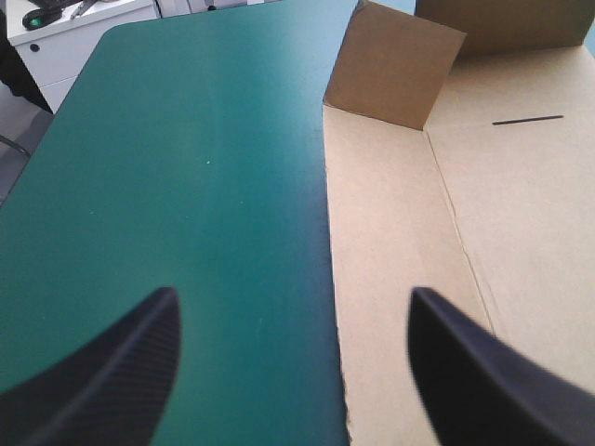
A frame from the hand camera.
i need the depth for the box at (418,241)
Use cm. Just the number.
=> 31.7
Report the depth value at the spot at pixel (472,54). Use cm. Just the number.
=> 48.6
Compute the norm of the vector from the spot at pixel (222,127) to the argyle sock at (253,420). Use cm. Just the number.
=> Not in this picture.
